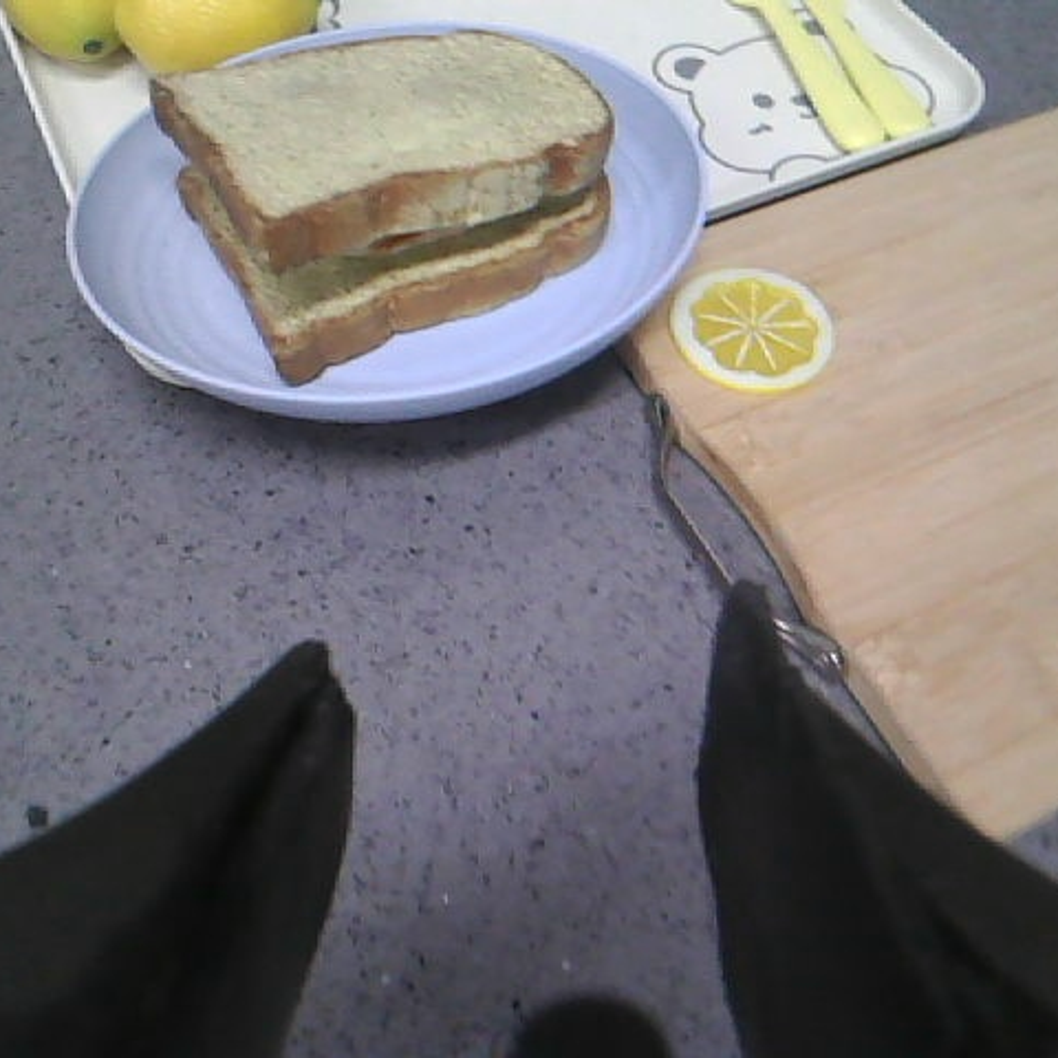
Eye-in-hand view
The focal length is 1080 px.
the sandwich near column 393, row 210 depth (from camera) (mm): 336
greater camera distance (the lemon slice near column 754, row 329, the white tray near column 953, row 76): white tray
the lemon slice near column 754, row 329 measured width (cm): 6.0
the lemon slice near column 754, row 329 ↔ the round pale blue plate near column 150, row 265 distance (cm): 22.0
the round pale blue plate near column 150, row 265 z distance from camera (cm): 39.6
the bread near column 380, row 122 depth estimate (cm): 35.8
